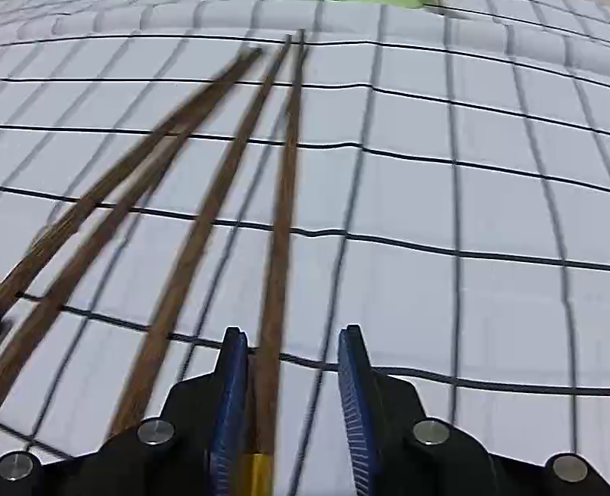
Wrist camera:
Question: farther from camera: the spot at (107, 213) than the spot at (255, 495)? Return a boolean.
Answer: true

Question: I need to know: is the spot at (111, 48) nearer the camera than the spot at (515, 383) is? Return a boolean.
Answer: false

Question: What depth does the camera see the spot at (525, 254) at? [centimeters] Leave out the unit.
Answer: 15.2

